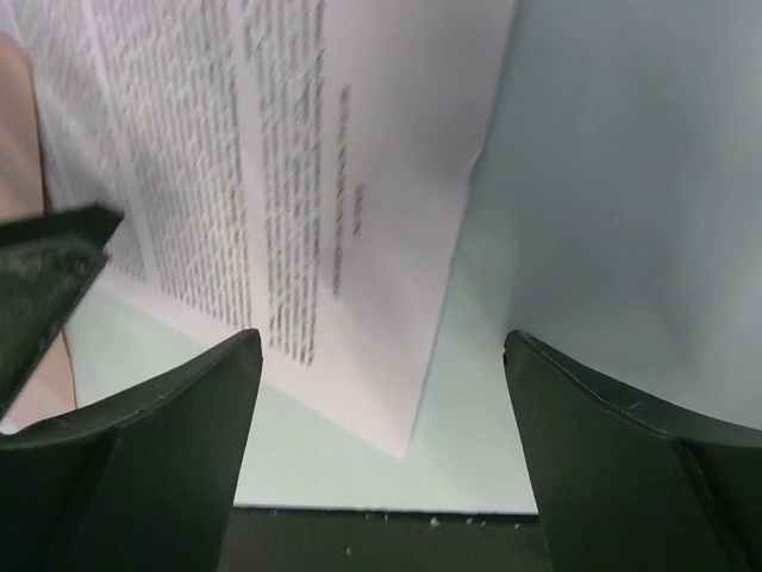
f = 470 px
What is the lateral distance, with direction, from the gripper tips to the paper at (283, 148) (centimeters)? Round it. 3 left
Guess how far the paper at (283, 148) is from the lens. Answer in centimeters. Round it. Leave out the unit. 15
